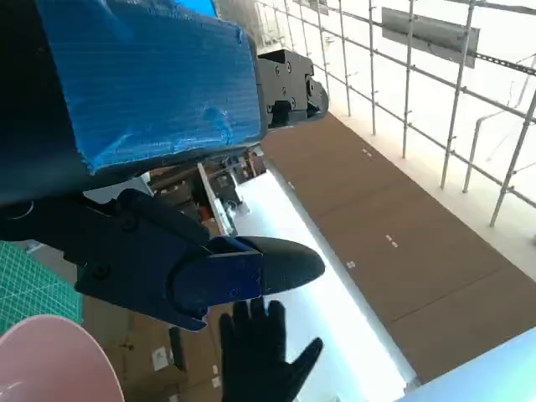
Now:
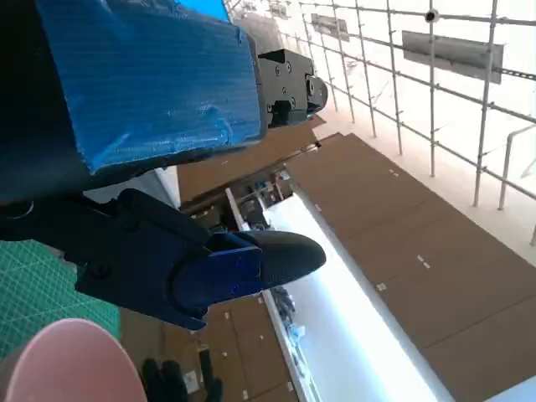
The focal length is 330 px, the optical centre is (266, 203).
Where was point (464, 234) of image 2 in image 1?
[431, 215]
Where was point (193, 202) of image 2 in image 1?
[164, 176]
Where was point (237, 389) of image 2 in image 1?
[206, 365]
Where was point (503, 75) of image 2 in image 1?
[477, 60]
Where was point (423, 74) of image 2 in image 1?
[400, 53]
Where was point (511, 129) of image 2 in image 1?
[480, 114]
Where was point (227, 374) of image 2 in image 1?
[197, 350]
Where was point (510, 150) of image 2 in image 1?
[478, 134]
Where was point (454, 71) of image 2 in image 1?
[430, 53]
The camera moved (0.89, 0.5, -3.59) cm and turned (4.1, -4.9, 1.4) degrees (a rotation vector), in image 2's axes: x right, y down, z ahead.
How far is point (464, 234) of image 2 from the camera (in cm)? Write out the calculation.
Match in image 1: (431, 215)
Lens distortion: small
Without the rotation = (431, 215) rotated by (-4.1, 4.9, -1.4) degrees = (469, 235)
Disparity in x = 469 - 464 = 5 px, too small to triangulate
Depth by eye ≈ 217.0 cm
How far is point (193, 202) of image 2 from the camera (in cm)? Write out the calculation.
Match in image 1: (164, 176)
Lens distortion: small
Without the rotation = (164, 176) rotated by (-4.1, 4.9, -1.4) degrees = (194, 202)
Disparity in x = 194 - 193 = 1 px, too small to triangulate
Depth by eye ≈ 332.5 cm
